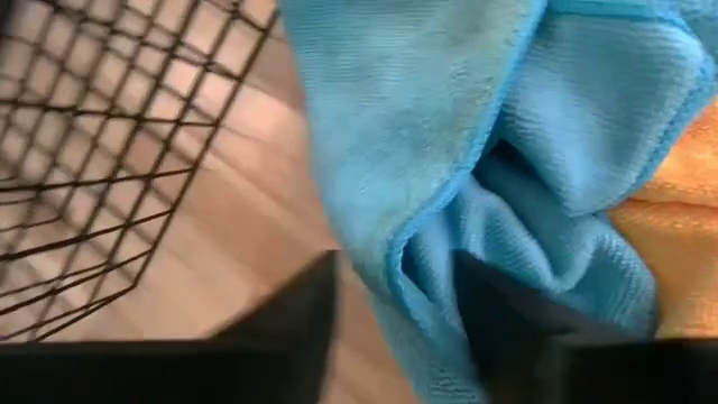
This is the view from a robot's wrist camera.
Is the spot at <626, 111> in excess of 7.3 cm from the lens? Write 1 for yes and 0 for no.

1

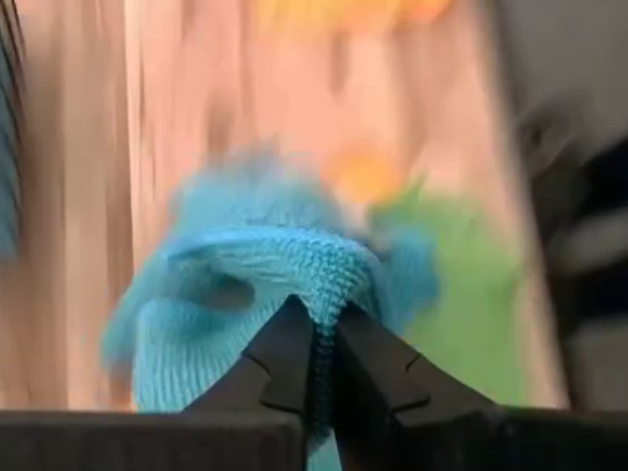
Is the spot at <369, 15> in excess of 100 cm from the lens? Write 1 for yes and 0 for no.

0

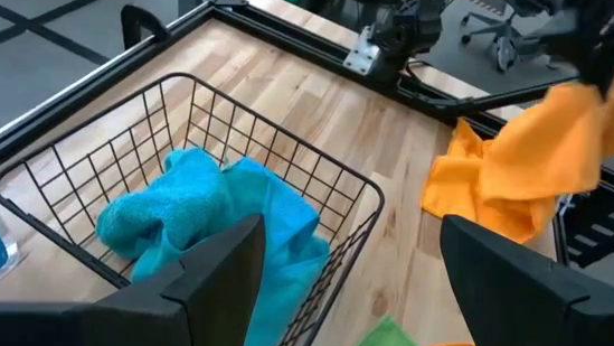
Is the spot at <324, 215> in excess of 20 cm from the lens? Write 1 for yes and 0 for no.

1

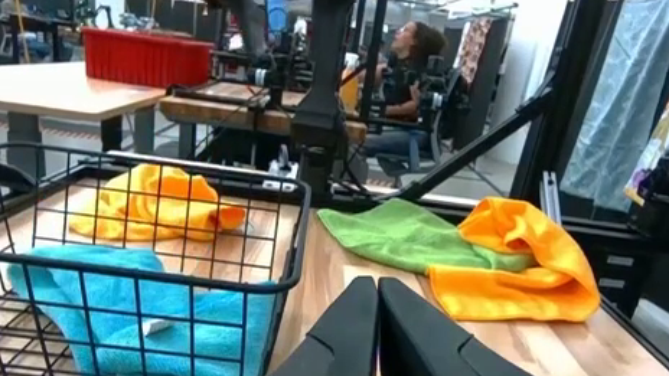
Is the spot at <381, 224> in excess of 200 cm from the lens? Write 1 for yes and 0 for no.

0

